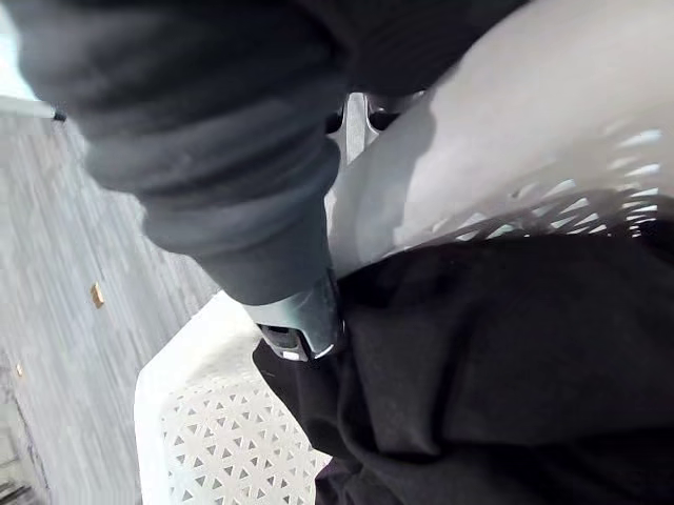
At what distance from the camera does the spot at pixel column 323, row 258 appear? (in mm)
75 mm
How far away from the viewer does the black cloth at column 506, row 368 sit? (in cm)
7.8 cm
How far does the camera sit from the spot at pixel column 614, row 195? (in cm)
7.9 cm
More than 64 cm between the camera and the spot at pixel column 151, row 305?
Yes
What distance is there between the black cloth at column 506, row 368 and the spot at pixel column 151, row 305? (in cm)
141.3 cm
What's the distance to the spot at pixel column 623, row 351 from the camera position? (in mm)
73 mm
